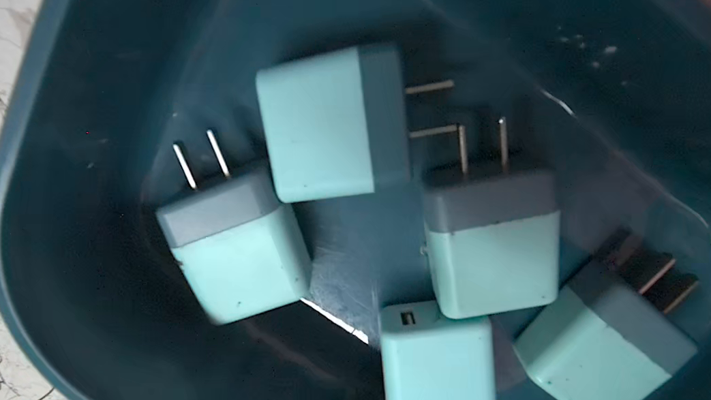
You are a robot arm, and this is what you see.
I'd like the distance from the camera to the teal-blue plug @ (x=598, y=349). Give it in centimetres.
Maybe 16.6 cm.
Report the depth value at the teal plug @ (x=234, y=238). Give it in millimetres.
It's 157 mm away.
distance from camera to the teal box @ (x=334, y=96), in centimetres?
Its depth is about 13.8 cm.
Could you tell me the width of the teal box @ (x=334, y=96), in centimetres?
I'd put it at 4.4 cm.
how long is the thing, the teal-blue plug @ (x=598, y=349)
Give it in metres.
Around 0.069 m, longest side.
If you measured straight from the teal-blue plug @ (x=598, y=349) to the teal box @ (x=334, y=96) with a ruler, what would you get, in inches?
Estimated: 4.9 in.
